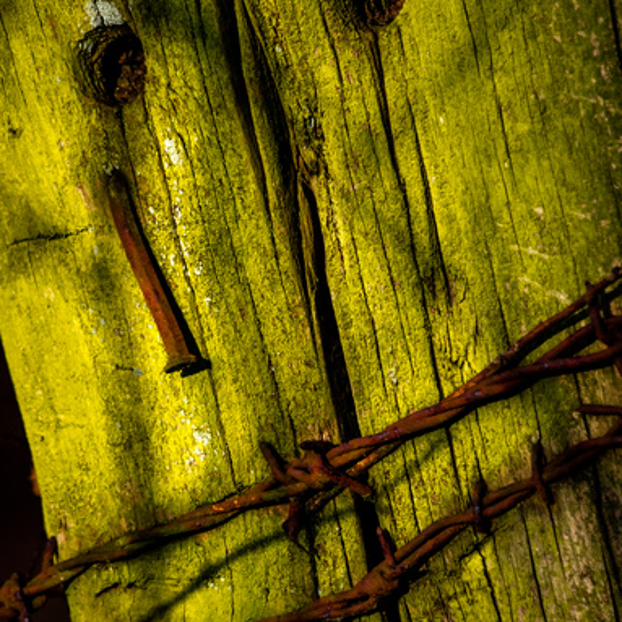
| the rusty nail - width | 0.004 m |
| estimated depth of the rusty nail | 0.187 m |
